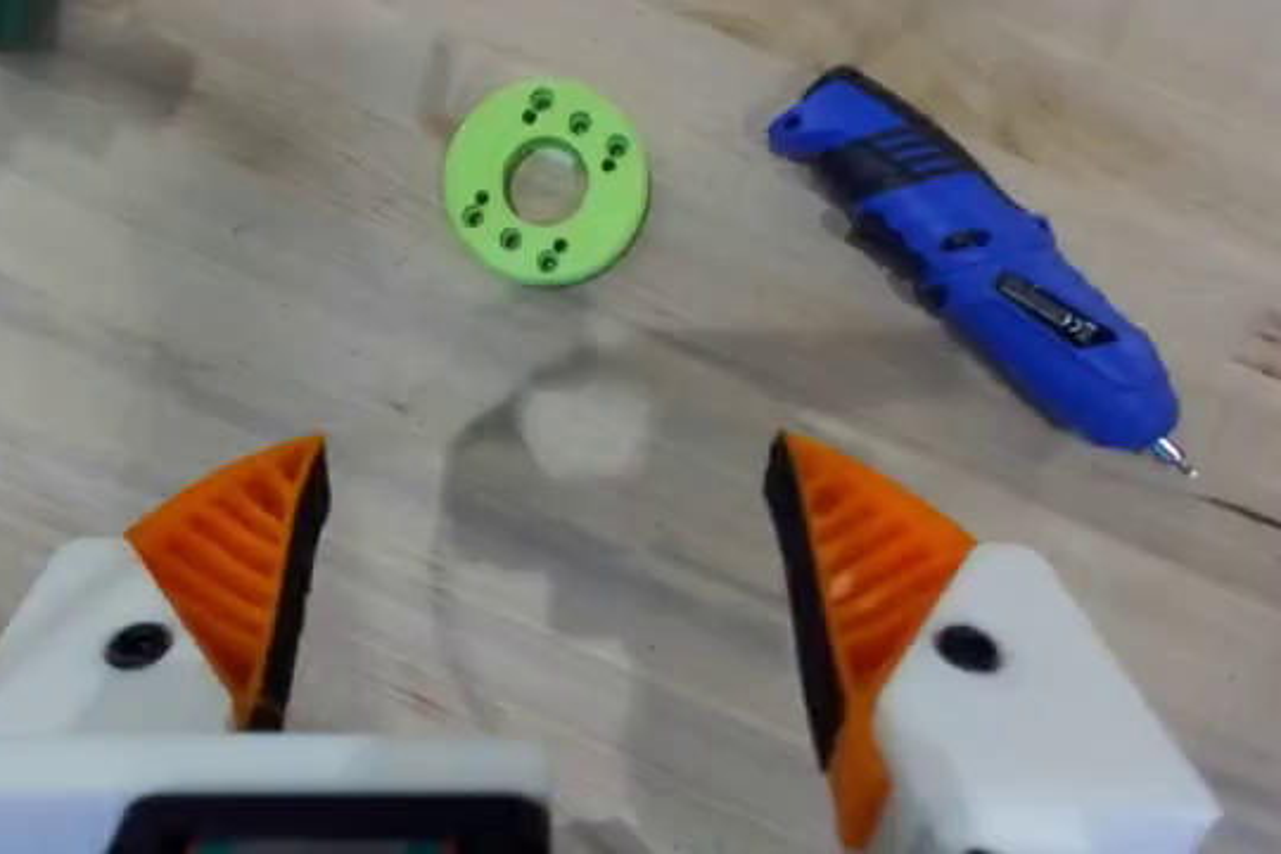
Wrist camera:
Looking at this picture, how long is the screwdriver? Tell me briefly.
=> 20.4 centimetres or so.
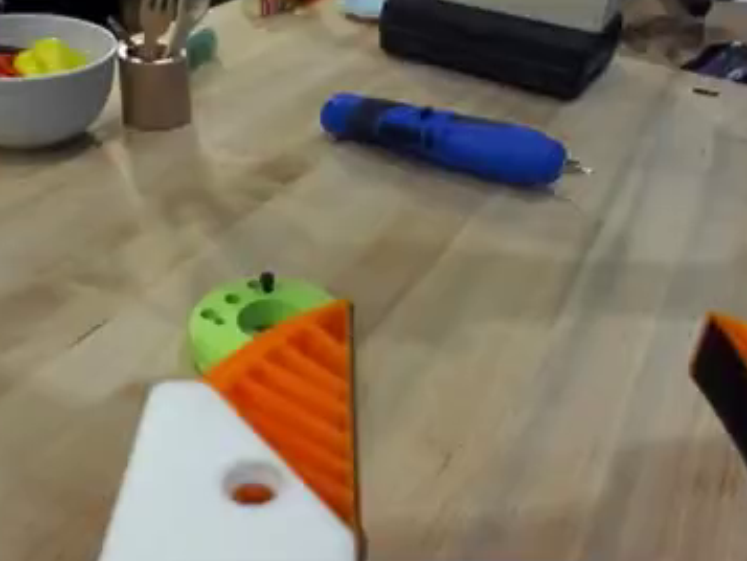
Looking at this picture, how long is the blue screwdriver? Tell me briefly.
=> 20.5 centimetres or so.
